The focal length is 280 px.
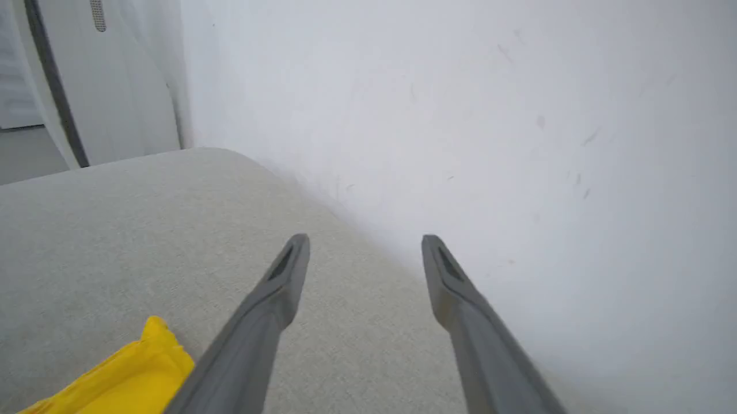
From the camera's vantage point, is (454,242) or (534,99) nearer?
(534,99)

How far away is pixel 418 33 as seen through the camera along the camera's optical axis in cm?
41.9

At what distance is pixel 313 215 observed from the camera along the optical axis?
473 millimetres

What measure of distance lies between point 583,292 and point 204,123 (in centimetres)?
115.5

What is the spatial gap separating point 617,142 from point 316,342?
40.9cm

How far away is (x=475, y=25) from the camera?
1.209ft

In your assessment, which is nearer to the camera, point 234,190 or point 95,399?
point 95,399

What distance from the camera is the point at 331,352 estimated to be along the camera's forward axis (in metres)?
0.288

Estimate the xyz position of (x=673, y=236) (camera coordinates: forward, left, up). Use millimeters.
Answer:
(319, -365, -36)

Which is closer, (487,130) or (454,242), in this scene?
(487,130)

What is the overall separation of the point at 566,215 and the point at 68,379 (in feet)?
1.853

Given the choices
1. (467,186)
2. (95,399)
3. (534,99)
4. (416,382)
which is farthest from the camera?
(467,186)

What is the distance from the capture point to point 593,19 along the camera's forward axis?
294 mm

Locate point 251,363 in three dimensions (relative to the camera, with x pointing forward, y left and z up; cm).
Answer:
(6.2, 2.5, -3.5)

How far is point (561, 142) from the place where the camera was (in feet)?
1.176

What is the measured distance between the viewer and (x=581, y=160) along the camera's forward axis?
0.352 metres

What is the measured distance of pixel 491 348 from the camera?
0.217ft

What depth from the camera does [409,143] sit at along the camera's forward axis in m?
0.505

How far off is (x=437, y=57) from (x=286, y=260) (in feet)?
1.388

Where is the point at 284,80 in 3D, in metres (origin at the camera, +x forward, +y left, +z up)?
(0.653, 0.188, 0.291)

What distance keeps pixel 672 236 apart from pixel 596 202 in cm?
8.7

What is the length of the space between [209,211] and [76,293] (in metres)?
0.170

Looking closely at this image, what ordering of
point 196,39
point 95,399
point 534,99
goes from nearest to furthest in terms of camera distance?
point 95,399 → point 534,99 → point 196,39
